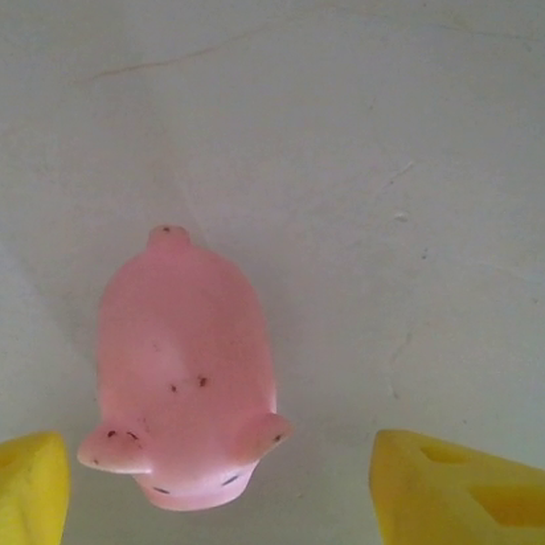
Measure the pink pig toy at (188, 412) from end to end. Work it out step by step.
Actual span: about 4.5 cm
Opposite edges: (174, 510), (212, 252)
Apparent span = sqrt((212 - 174)^2 + (510 - 252)^2) = 261 px
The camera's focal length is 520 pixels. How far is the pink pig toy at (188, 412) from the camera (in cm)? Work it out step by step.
Distance from the camera = focal length * actual span / apparent span = 520 * 4.5 / 261 = 9.0 cm
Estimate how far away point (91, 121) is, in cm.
10.9
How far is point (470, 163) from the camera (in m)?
0.11
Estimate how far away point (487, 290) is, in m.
0.11
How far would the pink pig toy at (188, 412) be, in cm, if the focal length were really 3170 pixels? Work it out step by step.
Distance from the camera = focal length * actual span / apparent span = 3170 * 4.5 / 261 = 54.7 cm
